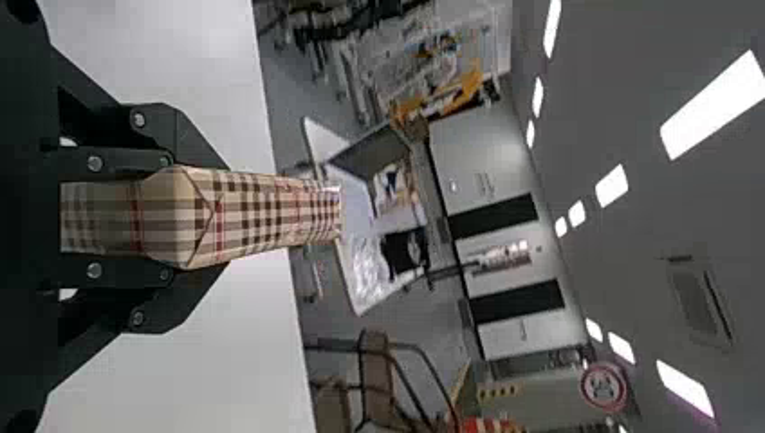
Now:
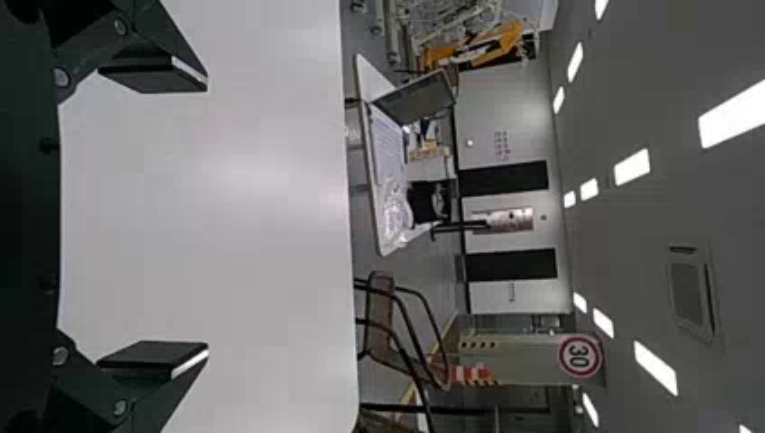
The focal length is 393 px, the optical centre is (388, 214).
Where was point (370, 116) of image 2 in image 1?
[326, 176]
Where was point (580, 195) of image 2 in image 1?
[570, 221]
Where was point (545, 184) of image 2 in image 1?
[535, 216]
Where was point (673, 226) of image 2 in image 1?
[664, 237]
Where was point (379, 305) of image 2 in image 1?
[374, 366]
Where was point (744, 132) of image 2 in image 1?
[704, 137]
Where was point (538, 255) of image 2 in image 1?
[541, 288]
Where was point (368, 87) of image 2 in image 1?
[321, 148]
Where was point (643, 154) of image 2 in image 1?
[619, 171]
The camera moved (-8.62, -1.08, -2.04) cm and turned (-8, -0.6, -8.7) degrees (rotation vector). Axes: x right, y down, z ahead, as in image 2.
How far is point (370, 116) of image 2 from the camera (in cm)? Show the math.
Match in image 1: (326, 176)
Lens distortion: small
Corrected for the turn = (326, 176) rotated by (8, 0.6, 8.7) degrees = (340, 111)
Shift in x = 340 - 370 = -30 px
Pixels from centre = 340 - 388 = -48 px
Depth = (focal length * move right - pixels from centre * move ahead) / shift = (393 * (-8.62) - (-48) * (-2.04)) / (-30) = (-3387.66 - 97.92) / (-30) = -3485.58 / (-30) = 116.2 cm
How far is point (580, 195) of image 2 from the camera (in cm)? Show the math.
Match in image 1: (570, 221)
Lens distortion: small
Corrected for the turn = (570, 221) rotated by (8, 0.6, 8.7) degrees = (576, 194)
Shift in x = 576 - 580 = -4 px, too small to triangulate
Estimated depth: about 778.6 cm
